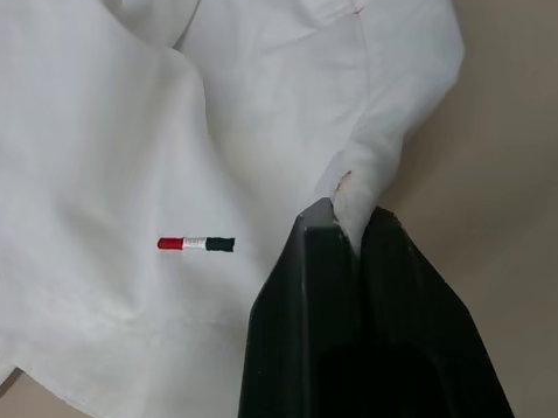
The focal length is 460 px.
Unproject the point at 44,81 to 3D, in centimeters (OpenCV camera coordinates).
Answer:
(-8.4, -4.6, 16.5)

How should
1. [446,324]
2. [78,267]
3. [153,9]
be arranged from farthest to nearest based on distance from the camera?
1. [153,9]
2. [78,267]
3. [446,324]

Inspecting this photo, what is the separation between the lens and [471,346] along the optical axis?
0.201 feet

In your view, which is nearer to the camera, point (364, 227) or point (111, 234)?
point (364, 227)

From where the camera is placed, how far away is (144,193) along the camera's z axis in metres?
0.17

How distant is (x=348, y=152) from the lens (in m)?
0.08

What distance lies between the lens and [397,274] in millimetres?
66

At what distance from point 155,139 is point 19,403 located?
0.14 m

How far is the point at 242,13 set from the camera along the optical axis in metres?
0.20

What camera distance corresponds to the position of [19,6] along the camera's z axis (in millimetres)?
170

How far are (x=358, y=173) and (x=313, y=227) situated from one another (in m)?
0.01

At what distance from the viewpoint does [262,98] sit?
0.18 meters

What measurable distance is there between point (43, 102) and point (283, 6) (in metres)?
0.10

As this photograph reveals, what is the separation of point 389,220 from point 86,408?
147 mm

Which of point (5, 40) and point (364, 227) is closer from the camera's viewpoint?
point (364, 227)

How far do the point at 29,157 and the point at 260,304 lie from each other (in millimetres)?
133

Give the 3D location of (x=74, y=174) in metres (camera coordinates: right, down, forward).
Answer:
(-0.071, -0.012, 0.161)

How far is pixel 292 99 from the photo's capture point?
16.9 centimetres

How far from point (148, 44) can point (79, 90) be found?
0.098 feet

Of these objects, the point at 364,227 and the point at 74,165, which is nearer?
the point at 364,227

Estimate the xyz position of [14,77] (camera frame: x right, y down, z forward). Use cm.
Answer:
(-9.7, -4.8, 16.8)

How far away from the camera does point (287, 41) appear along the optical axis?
178 millimetres

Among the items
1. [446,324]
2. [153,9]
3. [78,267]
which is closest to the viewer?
[446,324]
